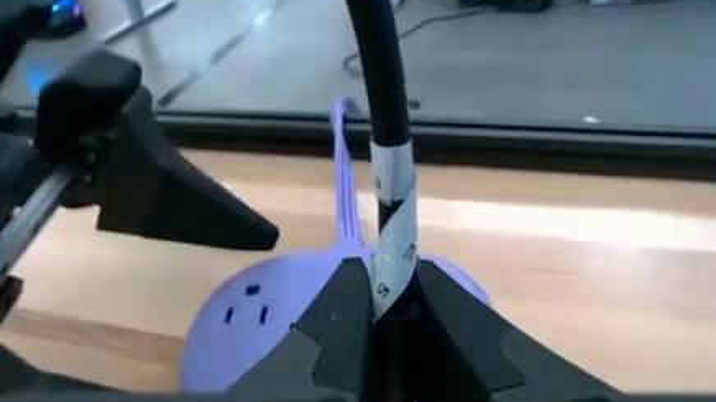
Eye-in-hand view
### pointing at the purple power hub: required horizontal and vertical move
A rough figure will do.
Move 4 centimetres left and 5 centimetres down to align with the purple power hub.

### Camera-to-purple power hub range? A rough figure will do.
18 centimetres.

